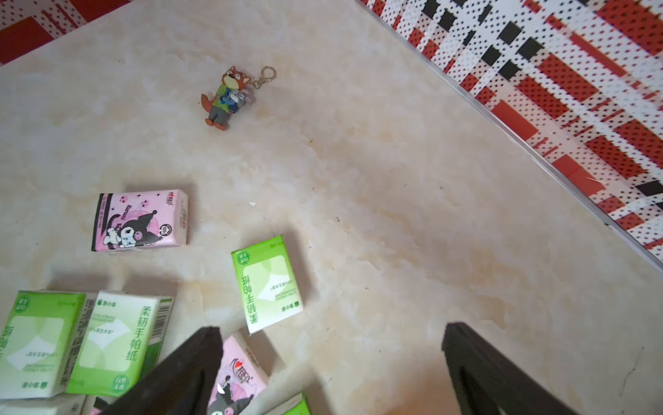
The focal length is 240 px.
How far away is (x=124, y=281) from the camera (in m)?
0.241

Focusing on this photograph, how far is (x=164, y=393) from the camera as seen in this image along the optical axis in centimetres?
6.9

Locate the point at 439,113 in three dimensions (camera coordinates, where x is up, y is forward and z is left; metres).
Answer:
(0.125, 0.349, -0.155)

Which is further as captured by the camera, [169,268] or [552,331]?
[552,331]

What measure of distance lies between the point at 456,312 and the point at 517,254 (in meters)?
0.110

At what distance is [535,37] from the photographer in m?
0.296

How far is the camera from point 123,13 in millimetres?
328

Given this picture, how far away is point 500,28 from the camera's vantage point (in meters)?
0.315

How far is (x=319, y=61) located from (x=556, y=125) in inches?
13.43

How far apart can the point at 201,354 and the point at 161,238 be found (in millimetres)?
187

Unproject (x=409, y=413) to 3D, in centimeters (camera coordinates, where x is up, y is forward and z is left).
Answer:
(-18.8, 24.1, -7.6)

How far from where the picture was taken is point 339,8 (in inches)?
15.06

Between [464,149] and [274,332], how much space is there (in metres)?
0.321

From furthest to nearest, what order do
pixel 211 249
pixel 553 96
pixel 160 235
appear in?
pixel 553 96 → pixel 211 249 → pixel 160 235

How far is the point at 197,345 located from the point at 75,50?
0.421m

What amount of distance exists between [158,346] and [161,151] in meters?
0.193

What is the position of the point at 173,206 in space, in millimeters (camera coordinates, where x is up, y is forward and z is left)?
(1, 241, 157)

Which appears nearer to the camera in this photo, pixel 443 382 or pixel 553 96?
pixel 443 382

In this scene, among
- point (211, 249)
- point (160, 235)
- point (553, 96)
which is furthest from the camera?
point (553, 96)

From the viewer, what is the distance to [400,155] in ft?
1.050

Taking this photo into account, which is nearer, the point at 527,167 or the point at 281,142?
the point at 281,142

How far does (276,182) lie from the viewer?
28.8 cm

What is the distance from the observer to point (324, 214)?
28.6cm
